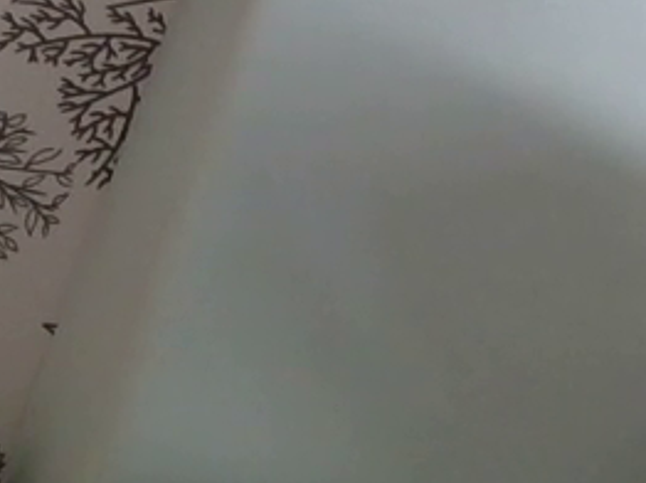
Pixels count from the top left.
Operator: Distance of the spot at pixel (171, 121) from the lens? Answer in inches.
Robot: ~3.6 in
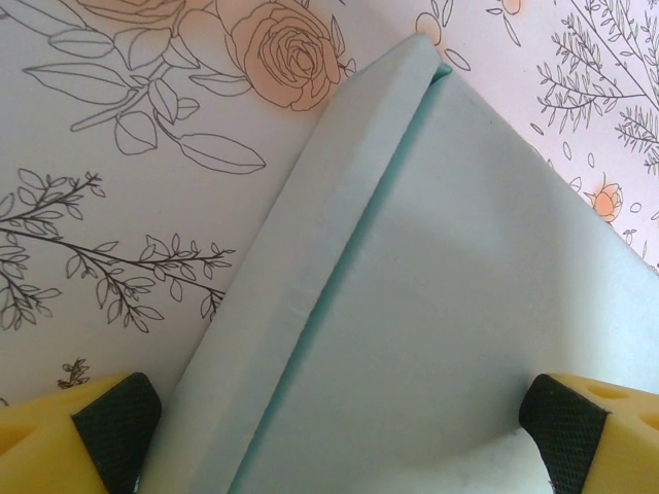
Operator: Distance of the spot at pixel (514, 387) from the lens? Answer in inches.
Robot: ~3.6 in
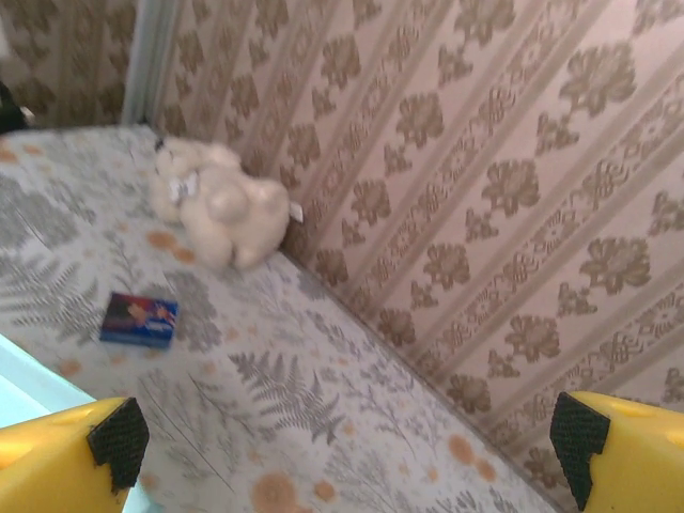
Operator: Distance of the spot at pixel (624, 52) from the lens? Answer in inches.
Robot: ~15.7 in
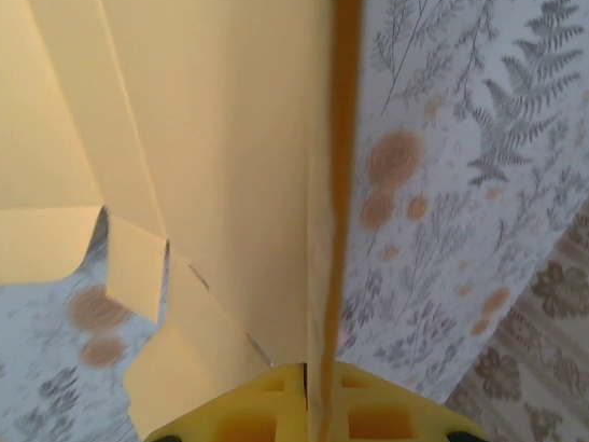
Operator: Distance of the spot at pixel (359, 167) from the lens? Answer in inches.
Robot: ~11.4 in
